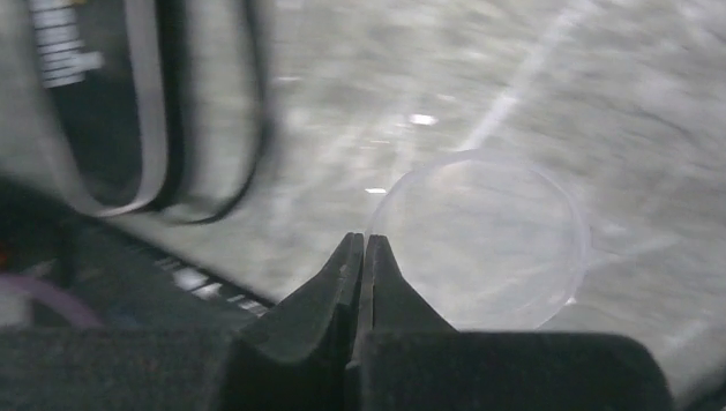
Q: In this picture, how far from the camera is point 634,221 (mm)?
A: Estimated at 211 millimeters.
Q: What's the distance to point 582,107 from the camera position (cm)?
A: Around 20.8 centimeters.
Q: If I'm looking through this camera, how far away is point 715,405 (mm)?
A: Close to 203 millimeters.
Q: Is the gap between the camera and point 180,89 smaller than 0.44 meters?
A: Yes
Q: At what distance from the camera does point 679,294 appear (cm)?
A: The camera is 21.1 centimeters from point 679,294.
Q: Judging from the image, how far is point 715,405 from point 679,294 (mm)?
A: Around 46 millimeters, point to point.
